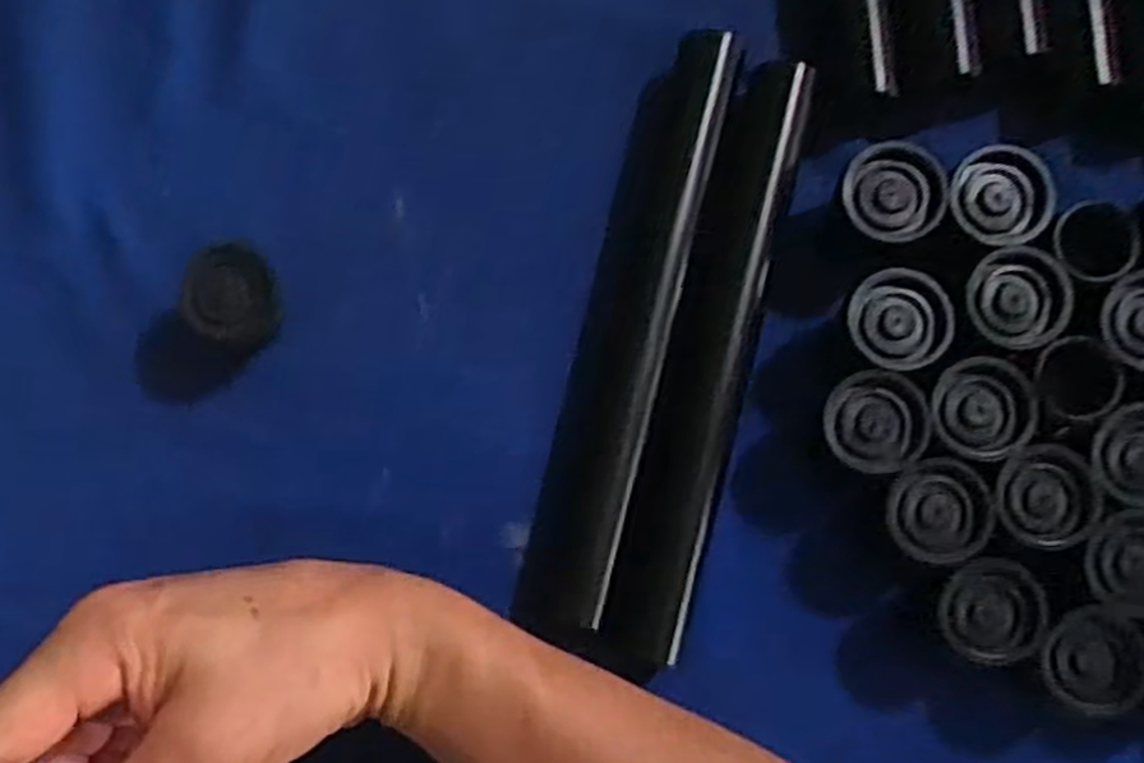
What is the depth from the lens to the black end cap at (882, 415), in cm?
33.0
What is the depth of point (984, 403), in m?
0.32
